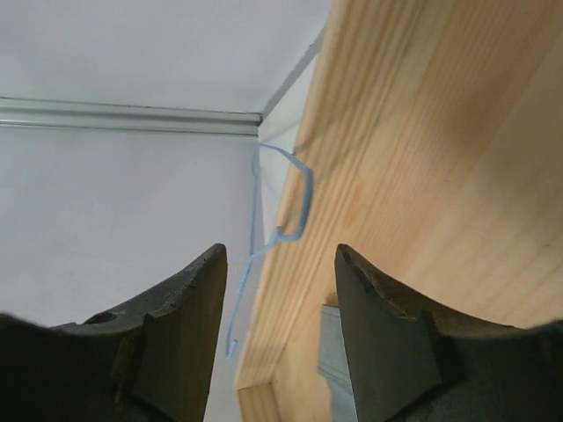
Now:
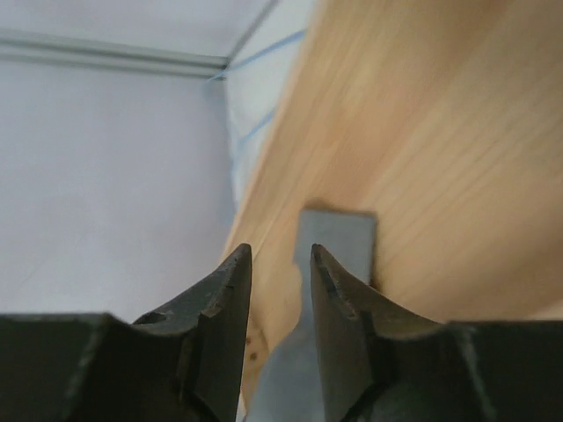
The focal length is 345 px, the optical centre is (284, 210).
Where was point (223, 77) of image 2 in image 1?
[257, 135]
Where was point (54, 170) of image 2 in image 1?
[69, 243]
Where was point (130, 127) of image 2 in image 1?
[154, 193]
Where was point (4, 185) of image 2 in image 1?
[16, 261]
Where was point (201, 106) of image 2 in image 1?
[232, 167]
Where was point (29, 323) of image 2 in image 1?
on the gripper
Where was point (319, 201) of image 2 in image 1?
hidden
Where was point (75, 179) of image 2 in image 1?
[91, 253]
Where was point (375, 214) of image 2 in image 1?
hidden
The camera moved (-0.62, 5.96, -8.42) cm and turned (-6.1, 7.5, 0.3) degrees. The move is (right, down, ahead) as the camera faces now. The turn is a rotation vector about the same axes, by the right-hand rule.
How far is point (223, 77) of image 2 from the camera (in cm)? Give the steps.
In image 1: (257, 135)
Lens distortion: small
With the camera's turn undone = (257, 135) rotated by (6.1, -7.5, -0.3) degrees = (209, 94)
Shift in y = 94 - 77 = 17 px
Pixels from centre = 94 - 210 = -116 px
Depth = (focal length · move down - pixels from centre · move ahead) / shift = (345 · 5.96 - (-116) · (-8.42)) / 17 = (2056.2 - 976.72) / 17 = 1079.48 / 17 = 63.5 cm
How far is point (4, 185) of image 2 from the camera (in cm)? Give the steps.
In image 1: (16, 261)
Lens distortion: small
With the camera's turn undone = (16, 261) rotated by (6.1, -7.5, -0.3) degrees = (-61, 229)
Shift in x = -61 - 4 = -65 px
Pixels from centre = -61 - 284 = -345 px
Depth = (focal length · move right - pixels from centre · move ahead) / shift = (345 · (-0.62) - (-345) · (-8.42)) / (-65) = (-213.9 - 2904.9) / (-65) = -3118.8 / (-65) = 48.0 cm
